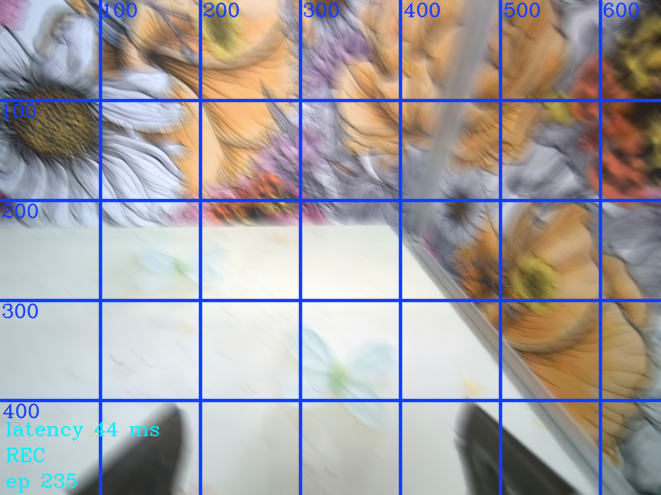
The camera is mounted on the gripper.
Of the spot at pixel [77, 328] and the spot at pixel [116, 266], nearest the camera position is the spot at pixel [77, 328].
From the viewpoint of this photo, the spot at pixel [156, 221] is 461 millimeters away.
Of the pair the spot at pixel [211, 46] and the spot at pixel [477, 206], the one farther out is the spot at pixel [477, 206].
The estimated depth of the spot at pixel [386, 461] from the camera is 196 millimeters.
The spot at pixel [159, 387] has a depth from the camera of 221 millimeters.
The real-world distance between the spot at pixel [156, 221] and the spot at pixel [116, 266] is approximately 139 millimeters.
